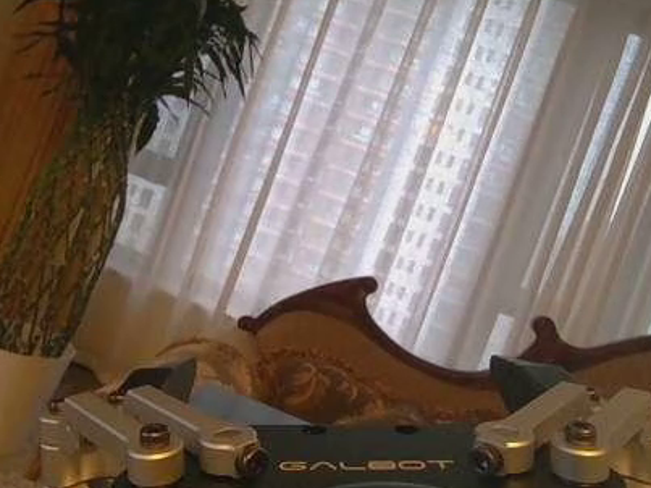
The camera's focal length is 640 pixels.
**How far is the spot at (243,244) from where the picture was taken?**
The spot at (243,244) appears at a camera distance of 263.7 centimetres.

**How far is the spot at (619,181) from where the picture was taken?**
The spot at (619,181) appears at a camera distance of 253.1 centimetres.

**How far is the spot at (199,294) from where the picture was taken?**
The spot at (199,294) appears at a camera distance of 266.8 centimetres.

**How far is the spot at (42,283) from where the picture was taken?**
The spot at (42,283) appears at a camera distance of 189.7 centimetres.

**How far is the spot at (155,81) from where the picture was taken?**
The spot at (155,81) appears at a camera distance of 194.1 centimetres.

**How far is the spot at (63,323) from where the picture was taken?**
The spot at (63,323) appears at a camera distance of 197.0 centimetres.

